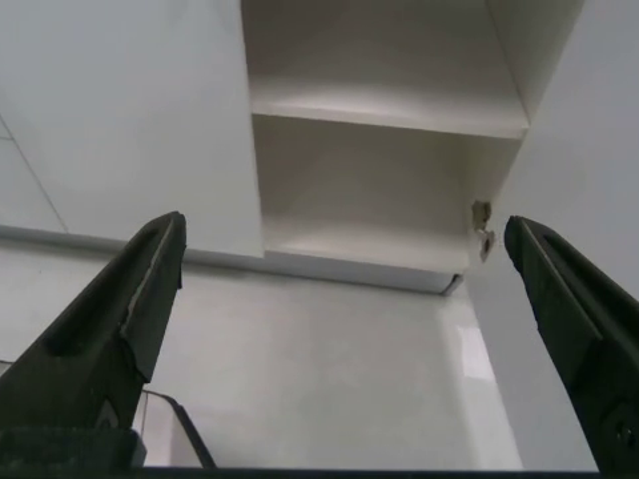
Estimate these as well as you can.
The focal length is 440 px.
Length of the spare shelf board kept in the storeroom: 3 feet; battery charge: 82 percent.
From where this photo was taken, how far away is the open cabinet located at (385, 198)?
86.6 centimeters
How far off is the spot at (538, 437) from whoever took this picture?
54.2 centimeters
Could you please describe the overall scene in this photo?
The photo looks into pale, plain cupboards with an open section showing empty shelf space. A light, smooth surface lies below, and two dark gripper fingers reach in from the left and right edges. A thin dark cord-like object is visible near the lower left.
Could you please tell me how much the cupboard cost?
Sorry, the photo can't show that.
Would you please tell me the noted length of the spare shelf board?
3 feet.
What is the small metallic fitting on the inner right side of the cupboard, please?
It looks like a door hinge.
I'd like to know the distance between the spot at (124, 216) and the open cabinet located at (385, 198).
48.7 centimeters
